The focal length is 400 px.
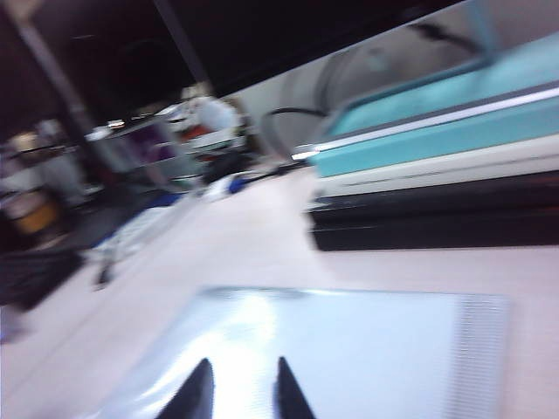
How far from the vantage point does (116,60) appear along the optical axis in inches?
35.51

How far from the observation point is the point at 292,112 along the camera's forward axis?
2.142ft

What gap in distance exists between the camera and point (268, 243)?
51.1 cm

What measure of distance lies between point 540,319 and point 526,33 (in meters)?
0.365

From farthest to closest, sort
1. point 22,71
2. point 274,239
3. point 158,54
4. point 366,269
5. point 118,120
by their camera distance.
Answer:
point 118,120
point 158,54
point 22,71
point 274,239
point 366,269

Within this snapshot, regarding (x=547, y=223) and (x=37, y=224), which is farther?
(x=37, y=224)

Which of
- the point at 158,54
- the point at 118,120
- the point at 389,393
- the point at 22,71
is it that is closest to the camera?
the point at 389,393

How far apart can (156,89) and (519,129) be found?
0.791 m

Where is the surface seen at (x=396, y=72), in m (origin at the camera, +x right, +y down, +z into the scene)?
(0.149, -0.181, 0.534)

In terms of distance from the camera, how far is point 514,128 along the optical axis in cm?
31.9

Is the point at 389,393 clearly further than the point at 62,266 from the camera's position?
No

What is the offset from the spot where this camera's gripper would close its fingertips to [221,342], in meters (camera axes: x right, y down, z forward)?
(-0.052, 0.092, 0.287)

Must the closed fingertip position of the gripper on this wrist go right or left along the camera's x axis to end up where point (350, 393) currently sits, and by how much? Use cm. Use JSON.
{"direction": "right", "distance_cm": 5.5}

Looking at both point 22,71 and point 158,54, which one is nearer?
point 22,71

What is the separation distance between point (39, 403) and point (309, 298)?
31.9 cm

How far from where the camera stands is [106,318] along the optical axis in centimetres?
53.3

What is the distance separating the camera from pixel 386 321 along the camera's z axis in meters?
0.317

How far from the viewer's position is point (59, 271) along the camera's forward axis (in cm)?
74.6

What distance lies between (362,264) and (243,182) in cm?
38.9

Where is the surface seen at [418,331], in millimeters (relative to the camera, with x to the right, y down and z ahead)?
(99, 91, 295)

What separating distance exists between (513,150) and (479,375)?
0.586ft

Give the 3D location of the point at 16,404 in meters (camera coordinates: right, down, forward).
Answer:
(-0.305, 0.223, 0.448)

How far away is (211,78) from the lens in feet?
1.621

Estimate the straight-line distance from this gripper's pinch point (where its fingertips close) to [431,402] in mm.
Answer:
199

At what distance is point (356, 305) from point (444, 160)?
14.9 centimetres

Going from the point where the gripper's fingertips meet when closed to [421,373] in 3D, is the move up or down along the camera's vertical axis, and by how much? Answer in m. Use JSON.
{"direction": "down", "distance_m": 0.073}

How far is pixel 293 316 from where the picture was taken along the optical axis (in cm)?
37.0
